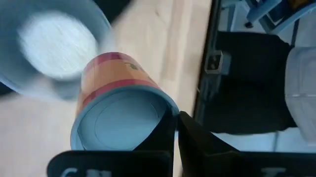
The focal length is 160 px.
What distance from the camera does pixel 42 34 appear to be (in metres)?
0.235

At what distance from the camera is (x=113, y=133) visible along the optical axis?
119 mm

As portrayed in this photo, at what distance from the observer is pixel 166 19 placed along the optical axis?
33.4 cm

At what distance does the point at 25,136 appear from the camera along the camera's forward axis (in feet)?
0.839

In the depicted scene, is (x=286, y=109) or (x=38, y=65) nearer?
(x=38, y=65)

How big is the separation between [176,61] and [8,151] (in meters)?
0.333

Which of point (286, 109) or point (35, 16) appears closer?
point (35, 16)

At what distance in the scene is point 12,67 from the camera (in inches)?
8.31

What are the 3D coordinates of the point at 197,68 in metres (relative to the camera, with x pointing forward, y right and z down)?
(0.373, 0.089, -0.051)

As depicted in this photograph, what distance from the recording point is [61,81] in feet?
0.812

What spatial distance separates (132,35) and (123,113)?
0.230 meters

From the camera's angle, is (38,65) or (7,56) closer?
(7,56)

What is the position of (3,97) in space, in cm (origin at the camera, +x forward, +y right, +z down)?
(24.0, -23.6, 1.0)

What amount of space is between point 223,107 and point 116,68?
520 millimetres

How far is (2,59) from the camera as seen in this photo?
202mm

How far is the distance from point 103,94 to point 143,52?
0.243 metres

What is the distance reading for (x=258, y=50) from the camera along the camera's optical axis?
0.574 m

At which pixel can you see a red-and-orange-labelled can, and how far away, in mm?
[118, 110], 114 mm
